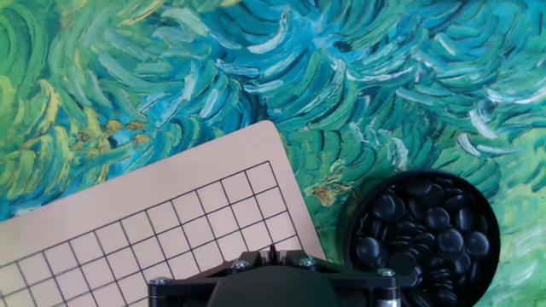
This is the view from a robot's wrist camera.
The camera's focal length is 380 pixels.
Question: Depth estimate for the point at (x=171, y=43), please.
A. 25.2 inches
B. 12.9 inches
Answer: B

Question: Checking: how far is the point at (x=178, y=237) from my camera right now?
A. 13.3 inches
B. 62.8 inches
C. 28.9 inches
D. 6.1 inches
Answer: A

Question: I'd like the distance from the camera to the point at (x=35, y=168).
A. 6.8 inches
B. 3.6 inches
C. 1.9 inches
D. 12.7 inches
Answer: D

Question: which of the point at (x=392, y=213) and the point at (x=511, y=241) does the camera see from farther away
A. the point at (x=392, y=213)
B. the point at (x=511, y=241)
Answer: B

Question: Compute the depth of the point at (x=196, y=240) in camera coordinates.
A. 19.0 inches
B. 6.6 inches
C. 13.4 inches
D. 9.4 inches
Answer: C

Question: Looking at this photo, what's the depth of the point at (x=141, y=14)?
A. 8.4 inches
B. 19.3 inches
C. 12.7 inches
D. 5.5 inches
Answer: C

